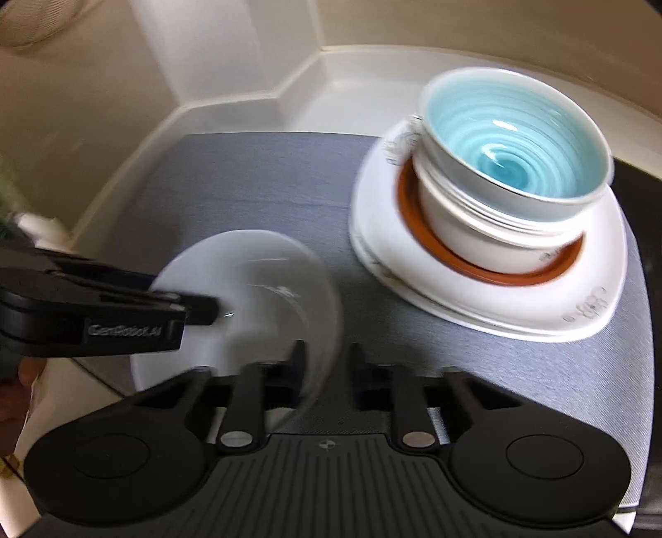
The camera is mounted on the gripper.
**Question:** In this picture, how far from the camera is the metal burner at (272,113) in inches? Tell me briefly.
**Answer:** I can't answer that: there isn't a metal burner in the photo.

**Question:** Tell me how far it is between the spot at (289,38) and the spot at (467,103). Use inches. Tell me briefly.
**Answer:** I get 10.5 inches.

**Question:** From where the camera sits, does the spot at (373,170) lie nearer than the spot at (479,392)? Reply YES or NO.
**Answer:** NO

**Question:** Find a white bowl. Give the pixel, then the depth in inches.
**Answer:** (248,298), 6.4 inches

